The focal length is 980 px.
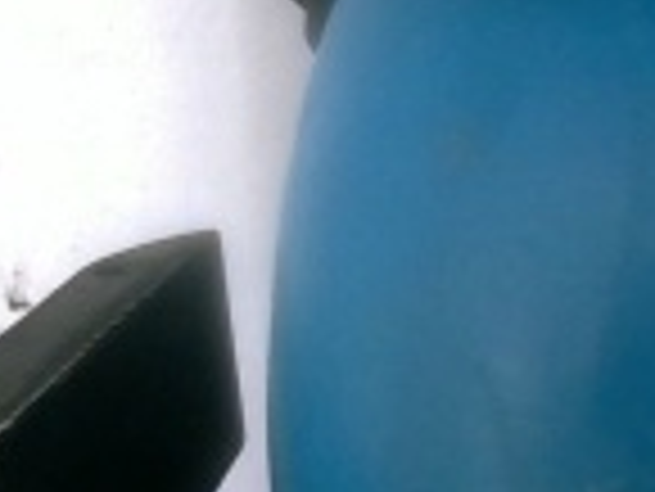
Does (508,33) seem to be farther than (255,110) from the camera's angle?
No

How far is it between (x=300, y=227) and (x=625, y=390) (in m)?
0.03

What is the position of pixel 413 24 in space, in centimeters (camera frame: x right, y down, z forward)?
(0.6, -1.6, 7.1)

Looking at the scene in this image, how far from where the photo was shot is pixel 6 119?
0.961ft

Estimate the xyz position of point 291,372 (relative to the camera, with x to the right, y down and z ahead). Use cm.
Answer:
(-0.2, 0.9, 7.4)

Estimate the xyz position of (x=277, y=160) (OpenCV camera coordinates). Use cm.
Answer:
(-1.2, -2.3, 27.5)

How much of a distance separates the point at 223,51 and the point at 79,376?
0.644 feet

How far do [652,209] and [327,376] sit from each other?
2.6cm

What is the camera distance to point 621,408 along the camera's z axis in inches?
2.33

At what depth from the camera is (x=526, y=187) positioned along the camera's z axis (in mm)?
63

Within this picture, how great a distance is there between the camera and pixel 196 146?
28.0 cm

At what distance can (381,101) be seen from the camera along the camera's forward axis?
0.07m

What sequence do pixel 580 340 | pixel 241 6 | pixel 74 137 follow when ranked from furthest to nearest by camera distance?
1. pixel 74 137
2. pixel 241 6
3. pixel 580 340

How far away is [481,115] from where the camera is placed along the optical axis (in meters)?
0.07

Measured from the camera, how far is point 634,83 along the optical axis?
0.06 meters

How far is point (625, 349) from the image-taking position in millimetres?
59

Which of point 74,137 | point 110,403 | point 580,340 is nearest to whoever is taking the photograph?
point 580,340

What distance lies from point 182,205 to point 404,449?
8.97 inches

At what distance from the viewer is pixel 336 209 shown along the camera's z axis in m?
0.07

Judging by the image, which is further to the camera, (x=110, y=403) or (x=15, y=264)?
(x=15, y=264)

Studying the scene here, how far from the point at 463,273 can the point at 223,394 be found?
4.8cm

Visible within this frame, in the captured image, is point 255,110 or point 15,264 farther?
point 15,264
